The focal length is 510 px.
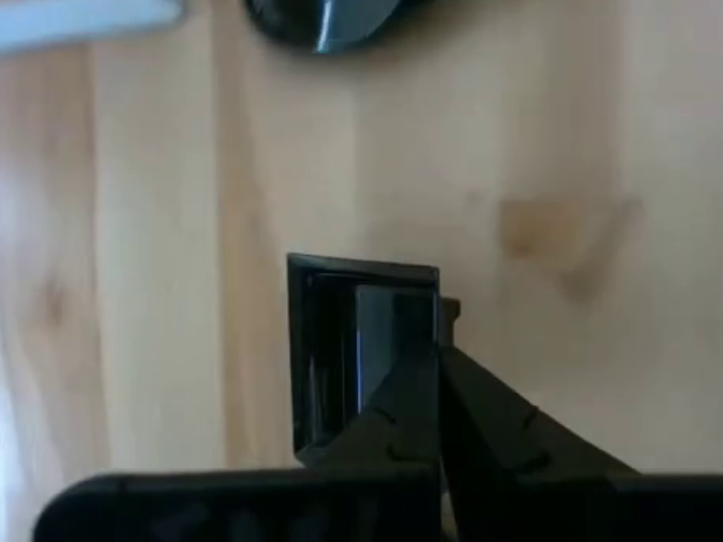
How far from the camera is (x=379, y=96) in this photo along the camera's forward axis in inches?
6.17

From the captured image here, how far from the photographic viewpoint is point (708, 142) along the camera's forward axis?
138 mm

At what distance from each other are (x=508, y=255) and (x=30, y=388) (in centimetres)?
17.4

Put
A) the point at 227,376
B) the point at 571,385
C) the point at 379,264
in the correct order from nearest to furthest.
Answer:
1. the point at 379,264
2. the point at 571,385
3. the point at 227,376

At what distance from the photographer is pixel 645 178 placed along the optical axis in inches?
5.59

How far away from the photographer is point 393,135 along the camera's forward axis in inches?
6.17

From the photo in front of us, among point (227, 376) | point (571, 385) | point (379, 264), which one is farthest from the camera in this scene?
point (227, 376)

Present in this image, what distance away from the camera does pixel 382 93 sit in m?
0.157

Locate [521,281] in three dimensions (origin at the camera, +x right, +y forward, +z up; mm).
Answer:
(48, 151, -3)

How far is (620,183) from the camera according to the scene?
0.471 ft

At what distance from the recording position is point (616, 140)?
0.469ft

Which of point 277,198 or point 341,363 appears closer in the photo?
point 341,363

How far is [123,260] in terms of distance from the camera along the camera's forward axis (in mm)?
178

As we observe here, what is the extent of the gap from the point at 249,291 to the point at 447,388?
10.0 cm

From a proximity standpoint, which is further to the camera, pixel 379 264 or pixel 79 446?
pixel 79 446

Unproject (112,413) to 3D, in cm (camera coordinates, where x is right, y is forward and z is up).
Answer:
(-8.7, 18.3, -5.0)

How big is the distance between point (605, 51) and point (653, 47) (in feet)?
0.042

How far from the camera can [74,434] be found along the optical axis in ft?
0.612

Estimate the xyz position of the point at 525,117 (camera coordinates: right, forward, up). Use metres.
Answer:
(0.049, 0.148, 0.046)

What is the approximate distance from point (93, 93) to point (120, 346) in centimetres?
8.6

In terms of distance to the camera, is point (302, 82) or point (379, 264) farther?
point (302, 82)

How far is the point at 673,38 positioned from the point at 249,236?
139 mm

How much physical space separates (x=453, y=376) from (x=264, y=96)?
0.382 feet
